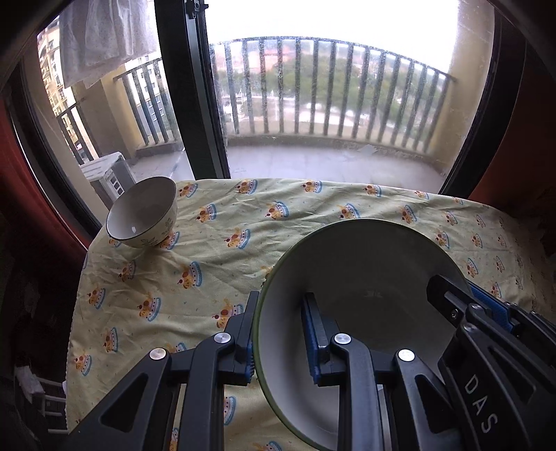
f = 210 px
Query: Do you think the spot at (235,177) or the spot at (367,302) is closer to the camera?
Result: The spot at (367,302).
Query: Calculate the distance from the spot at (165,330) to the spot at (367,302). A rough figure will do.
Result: 0.24 meters.
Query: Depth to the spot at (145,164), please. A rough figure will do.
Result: 1.76 meters.
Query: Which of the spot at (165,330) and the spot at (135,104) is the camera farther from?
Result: The spot at (135,104).
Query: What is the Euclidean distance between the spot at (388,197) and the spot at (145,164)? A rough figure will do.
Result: 2.23 meters.
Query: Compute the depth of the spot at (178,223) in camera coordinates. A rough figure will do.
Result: 0.33 meters.
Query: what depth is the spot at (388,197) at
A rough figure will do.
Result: 0.36 meters.
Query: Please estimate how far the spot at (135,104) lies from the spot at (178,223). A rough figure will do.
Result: 2.28 meters.
